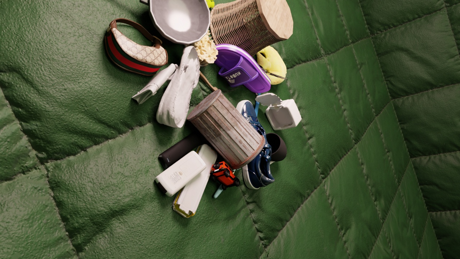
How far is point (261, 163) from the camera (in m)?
0.995
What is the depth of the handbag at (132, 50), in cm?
82.4
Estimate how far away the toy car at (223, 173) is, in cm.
92.2
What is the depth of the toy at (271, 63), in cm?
128.0
